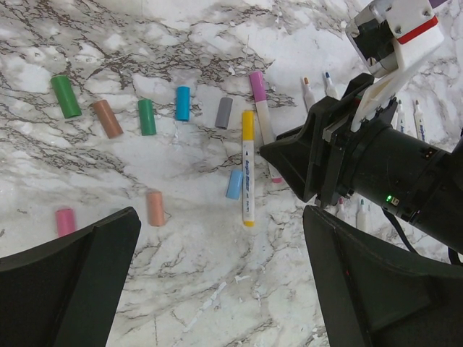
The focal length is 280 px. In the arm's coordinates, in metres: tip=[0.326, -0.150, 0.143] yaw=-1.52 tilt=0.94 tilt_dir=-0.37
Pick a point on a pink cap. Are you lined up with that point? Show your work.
Pink cap: at (65, 218)
Where the gripper would land if it went straight down: (156, 192)
Gap right in the image ~ -0.073 m
Gap up in the image ~ -0.017 m
Image right, in the arm's axes = (cos(yaw), sin(yaw)) = (cos(-1.52), sin(-1.52)) = (0.051, -0.999)
Image up, in the arm's axes = (-sin(yaw), cos(yaw)) = (0.999, 0.051)
Move = gap right * image right + gap up * image up = -0.073 * (0.051, -0.999) + (-0.017) * (0.999, 0.051) = (-0.021, 0.072) m
Target = tip + move = (0.326, -0.150) + (-0.021, 0.072) = (0.305, -0.078) m
Length of the move = sqrt((-0.021)**2 + 0.072**2) = 0.075 m
Lined up (within 0.02 m)? 0.075 >= 0.02, so no
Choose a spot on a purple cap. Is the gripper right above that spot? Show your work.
Purple cap: at (256, 77)
Where the gripper would land if it went straight down: (156, 192)
Gap right in the image ~ 0.106 m
Gap up in the image ~ 0.117 m
Image right, in the arm's axes = (cos(yaw), sin(yaw)) = (cos(-1.52), sin(-1.52)) = (0.051, -0.999)
Image up, in the arm's axes = (-sin(yaw), cos(yaw)) = (0.999, 0.051)
Move = gap right * image right + gap up * image up = 0.106 * (0.051, -0.999) + 0.117 * (0.999, 0.051) = (0.122, -0.100) m
Target = tip + move = (0.326, -0.150) + (0.122, -0.100) = (0.448, -0.250) m
Length of the move = sqrt(0.122**2 + (-0.100)**2) = 0.158 m
Lined up (within 0.02 m)? 0.158 >= 0.02, so no
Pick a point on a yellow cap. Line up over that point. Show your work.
Yellow cap: at (248, 115)
Where the gripper would land if it went straight down: (156, 192)
Gap right in the image ~ 0.095 m
Gap up in the image ~ 0.076 m
Image right, in the arm's axes = (cos(yaw), sin(yaw)) = (cos(-1.52), sin(-1.52)) = (0.051, -0.999)
Image up, in the arm's axes = (-sin(yaw), cos(yaw)) = (0.999, 0.051)
Move = gap right * image right + gap up * image up = 0.095 * (0.051, -0.999) + 0.076 * (0.999, 0.051) = (0.081, -0.091) m
Target = tip + move = (0.326, -0.150) + (0.081, -0.091) = (0.407, -0.241) m
Length of the move = sqrt(0.081**2 + (-0.091)**2) = 0.122 m
Already lined up (within 0.02 m)? 0.122 >= 0.02, so no
